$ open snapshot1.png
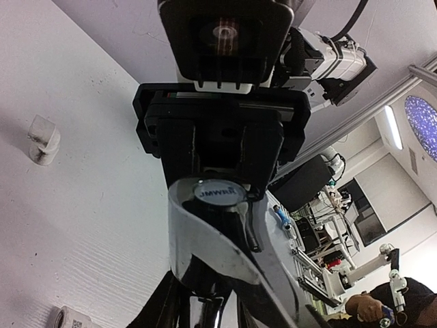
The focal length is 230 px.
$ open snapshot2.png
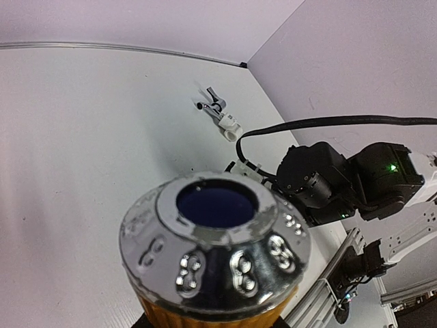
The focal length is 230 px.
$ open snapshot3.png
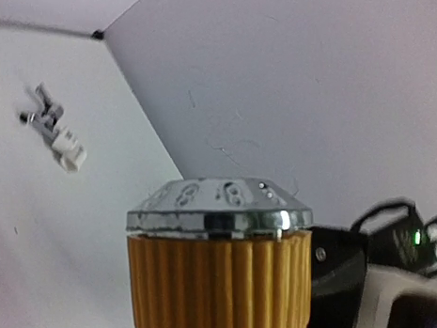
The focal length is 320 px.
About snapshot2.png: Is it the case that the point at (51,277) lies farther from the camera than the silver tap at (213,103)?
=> No
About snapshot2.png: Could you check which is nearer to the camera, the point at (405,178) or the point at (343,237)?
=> The point at (405,178)
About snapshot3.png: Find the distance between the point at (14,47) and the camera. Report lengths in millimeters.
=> 474mm
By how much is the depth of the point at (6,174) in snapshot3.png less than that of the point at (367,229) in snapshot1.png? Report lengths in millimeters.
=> 4031mm
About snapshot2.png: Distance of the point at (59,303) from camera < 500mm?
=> Yes
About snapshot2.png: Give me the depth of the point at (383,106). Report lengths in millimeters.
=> 552mm
